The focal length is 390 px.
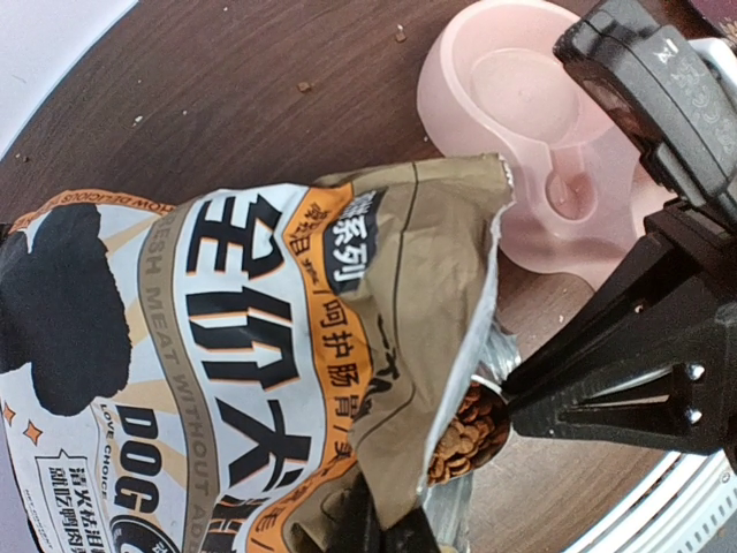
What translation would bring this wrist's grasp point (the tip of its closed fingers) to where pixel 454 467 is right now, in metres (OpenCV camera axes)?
(0.030, 0.020, 0.052)

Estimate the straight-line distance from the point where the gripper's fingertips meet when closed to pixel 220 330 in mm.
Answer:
81

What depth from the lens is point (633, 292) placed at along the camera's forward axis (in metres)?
0.110

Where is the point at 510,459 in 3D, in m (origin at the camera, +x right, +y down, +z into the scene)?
(0.095, 0.122, 0.248)

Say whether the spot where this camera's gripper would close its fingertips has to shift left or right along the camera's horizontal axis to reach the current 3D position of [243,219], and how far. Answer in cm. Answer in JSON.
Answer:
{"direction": "left", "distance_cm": 5.3}

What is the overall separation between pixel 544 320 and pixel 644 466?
15.4 centimetres

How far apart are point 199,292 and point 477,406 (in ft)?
0.367

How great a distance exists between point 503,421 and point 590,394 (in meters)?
0.041

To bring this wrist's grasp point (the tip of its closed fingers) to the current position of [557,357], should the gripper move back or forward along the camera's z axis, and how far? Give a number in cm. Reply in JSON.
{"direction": "forward", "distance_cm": 3.0}

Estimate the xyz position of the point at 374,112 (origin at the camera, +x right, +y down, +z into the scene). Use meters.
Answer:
(-0.003, -0.134, 0.274)

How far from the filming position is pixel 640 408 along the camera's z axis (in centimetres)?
10.9

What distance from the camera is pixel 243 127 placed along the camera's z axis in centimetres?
28.3

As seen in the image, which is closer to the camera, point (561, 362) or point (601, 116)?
point (561, 362)

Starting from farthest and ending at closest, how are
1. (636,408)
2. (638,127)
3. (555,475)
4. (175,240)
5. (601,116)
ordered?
(555,475)
(601,116)
(175,240)
(636,408)
(638,127)

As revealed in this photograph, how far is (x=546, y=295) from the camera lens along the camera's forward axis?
0.835 feet

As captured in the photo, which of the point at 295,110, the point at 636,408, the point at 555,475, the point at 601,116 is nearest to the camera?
the point at 636,408

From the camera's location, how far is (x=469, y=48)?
0.242 m

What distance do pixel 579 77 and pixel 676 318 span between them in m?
0.071

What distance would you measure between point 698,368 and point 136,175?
390mm

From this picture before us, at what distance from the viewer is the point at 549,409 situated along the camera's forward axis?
0.113 meters

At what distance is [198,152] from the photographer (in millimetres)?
285

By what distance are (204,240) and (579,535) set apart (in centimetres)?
32.8

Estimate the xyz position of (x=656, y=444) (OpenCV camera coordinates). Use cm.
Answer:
(9.6, 5.4, 10.3)

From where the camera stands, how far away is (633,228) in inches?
7.95

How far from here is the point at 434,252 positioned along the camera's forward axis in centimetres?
11.3

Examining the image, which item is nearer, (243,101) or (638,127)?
(638,127)

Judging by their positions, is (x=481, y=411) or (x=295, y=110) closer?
(x=481, y=411)
